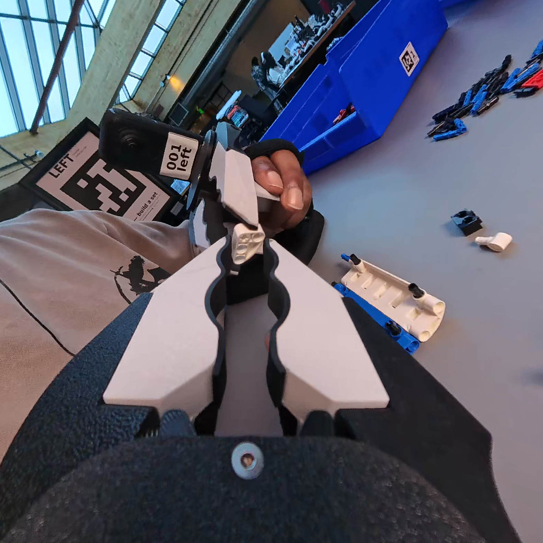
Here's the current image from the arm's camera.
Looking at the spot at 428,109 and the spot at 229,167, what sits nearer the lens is the spot at 229,167.
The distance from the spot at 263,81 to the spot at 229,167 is 4318 mm.
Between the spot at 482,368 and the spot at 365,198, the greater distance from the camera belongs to the spot at 365,198.
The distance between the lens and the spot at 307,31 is 3296 mm.
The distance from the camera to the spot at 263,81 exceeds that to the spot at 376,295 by 3467 mm.
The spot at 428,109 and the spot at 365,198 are 136 mm apart.
